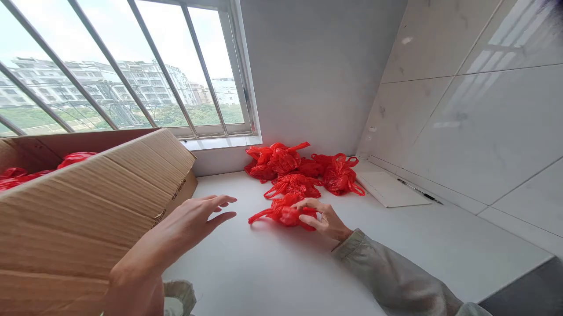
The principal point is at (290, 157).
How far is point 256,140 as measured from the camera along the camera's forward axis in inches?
26.33

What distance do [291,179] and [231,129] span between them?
526 mm

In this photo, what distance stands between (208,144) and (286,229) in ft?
1.994

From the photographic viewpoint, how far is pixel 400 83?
0.504 meters

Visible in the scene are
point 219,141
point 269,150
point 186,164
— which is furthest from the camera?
point 219,141

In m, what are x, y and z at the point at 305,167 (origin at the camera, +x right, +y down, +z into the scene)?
(0.058, 0.052, 0.537)

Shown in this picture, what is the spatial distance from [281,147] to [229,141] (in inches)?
13.02

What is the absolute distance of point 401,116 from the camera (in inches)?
20.87

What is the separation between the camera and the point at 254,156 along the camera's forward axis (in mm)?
561

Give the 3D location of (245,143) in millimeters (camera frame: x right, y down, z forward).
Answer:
(-222, -97, 692)

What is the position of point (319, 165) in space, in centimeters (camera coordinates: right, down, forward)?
(12.1, 4.1, 57.0)

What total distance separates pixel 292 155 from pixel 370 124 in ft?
1.419

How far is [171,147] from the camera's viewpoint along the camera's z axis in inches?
15.15

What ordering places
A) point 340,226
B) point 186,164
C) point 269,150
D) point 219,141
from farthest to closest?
point 219,141 → point 269,150 → point 186,164 → point 340,226

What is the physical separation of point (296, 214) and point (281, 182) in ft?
0.673

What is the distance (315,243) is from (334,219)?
0.373 ft

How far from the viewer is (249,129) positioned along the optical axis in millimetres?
749

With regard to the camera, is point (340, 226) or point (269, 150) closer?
point (340, 226)

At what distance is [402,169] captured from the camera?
1.936 ft

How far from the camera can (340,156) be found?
534 mm

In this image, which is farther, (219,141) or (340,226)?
(219,141)

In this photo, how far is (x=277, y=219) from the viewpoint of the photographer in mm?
320
